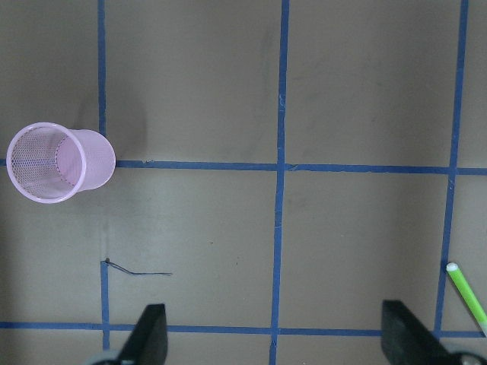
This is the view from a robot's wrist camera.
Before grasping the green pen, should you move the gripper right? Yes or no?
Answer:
yes
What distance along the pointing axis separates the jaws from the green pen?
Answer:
326mm
